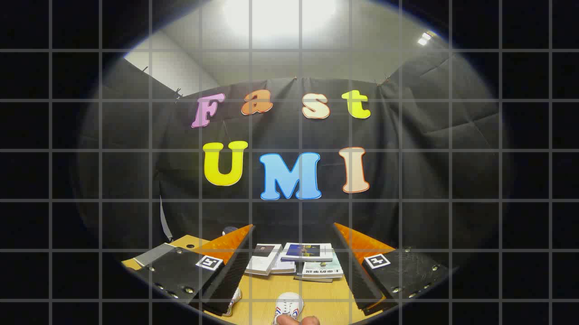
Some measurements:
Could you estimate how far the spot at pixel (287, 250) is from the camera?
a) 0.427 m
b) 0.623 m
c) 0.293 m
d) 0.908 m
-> b
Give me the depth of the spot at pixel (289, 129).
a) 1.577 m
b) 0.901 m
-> b
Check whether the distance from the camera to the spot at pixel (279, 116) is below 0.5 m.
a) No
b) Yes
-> a
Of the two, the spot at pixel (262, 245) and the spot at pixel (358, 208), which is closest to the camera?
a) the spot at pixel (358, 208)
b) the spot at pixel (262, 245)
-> b
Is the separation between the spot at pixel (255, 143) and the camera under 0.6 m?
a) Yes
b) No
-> b
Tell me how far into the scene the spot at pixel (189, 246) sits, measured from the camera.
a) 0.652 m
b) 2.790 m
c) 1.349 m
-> a
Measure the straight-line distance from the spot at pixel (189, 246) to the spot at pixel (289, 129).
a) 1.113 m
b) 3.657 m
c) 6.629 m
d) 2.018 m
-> a
